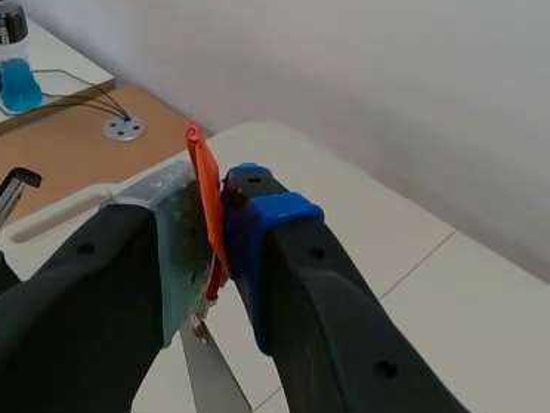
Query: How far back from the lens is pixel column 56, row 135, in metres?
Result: 1.007 m.
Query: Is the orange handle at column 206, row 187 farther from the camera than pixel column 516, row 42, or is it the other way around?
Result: That would be pixel column 516, row 42.
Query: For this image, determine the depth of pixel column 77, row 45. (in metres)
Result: 1.223 m or so.
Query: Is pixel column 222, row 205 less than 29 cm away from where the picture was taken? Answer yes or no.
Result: yes
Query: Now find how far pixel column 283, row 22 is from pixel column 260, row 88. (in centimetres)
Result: Around 12.4 cm.
